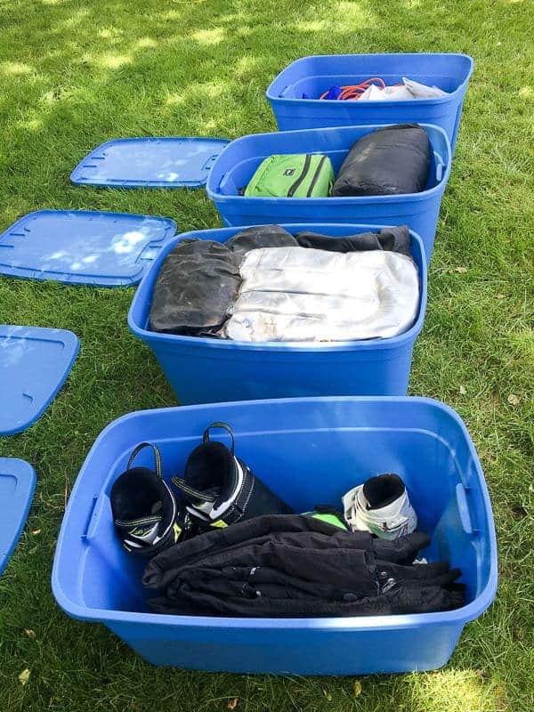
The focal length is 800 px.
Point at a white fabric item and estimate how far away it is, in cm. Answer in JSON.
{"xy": [324, 295], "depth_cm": 199.0}
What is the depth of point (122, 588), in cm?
176.9
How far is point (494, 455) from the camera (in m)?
2.091
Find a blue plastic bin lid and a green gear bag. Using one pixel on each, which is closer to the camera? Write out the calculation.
Blue plastic bin lid: pixel (150, 163), depth ≈ 325.7 cm
Green gear bag: pixel (292, 176), depth ≈ 238.8 cm
Comparison: 238.8 < 325.7
Closer: green gear bag
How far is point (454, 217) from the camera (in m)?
2.731
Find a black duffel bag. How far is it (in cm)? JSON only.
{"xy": [386, 163], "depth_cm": 225.5}
